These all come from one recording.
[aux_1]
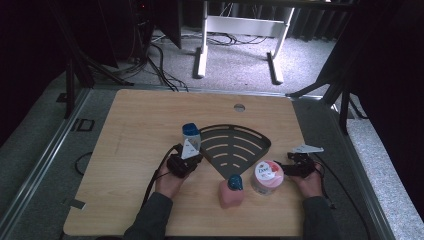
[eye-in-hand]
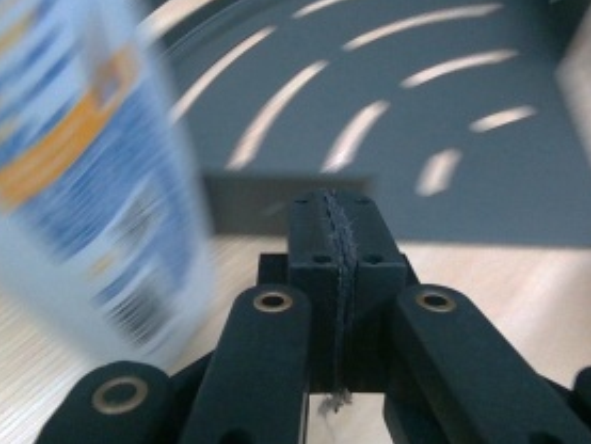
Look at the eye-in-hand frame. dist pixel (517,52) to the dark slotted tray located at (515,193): 92 mm
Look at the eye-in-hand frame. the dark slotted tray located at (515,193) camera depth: 188 mm
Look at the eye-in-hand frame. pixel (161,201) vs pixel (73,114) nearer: pixel (73,114)
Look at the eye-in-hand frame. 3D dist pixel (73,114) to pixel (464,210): 149 mm
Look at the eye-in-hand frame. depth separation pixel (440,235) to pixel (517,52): 58 mm
